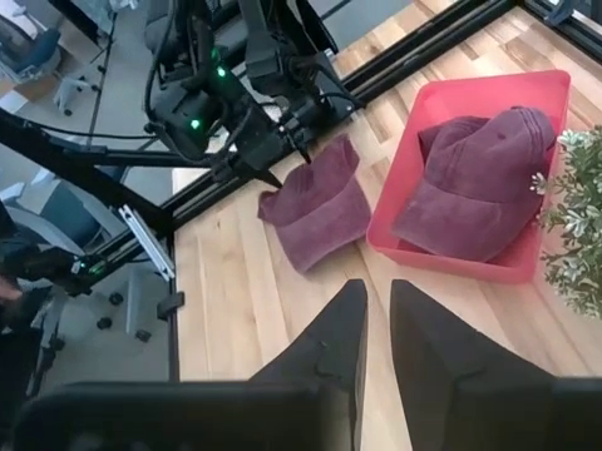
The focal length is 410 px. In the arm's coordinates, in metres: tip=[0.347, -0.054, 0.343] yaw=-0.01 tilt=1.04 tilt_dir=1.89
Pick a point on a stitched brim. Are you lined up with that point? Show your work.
Stitched brim: at (334, 224)
Going straight down, the gripper lands at: (536, 441)
Gap right in the picture ≈ -0.185 m
Gap up in the picture ≈ 0.269 m
Picture right, in the arm's axes = (cos(yaw), sin(yaw)) = (cos(-0.01), sin(-0.01)) = (1.000, -0.010)
Picture up, in the arm's axes = (-sin(yaw), cos(yaw)) = (0.010, 1.000)
Move = gap right × picture right + gap up × picture up = -0.185 × (1.000, -0.010) + 0.269 × (0.010, 1.000) = (-0.182, 0.271) m
New position = tip + move = (0.347, -0.054) + (-0.182, 0.271) = (0.165, 0.217) m
Distance to move = √((-0.182)² + 0.271²) = 0.326 m
Lined up (within 0.02 m)? 0.326 ≥ 0.02, so no
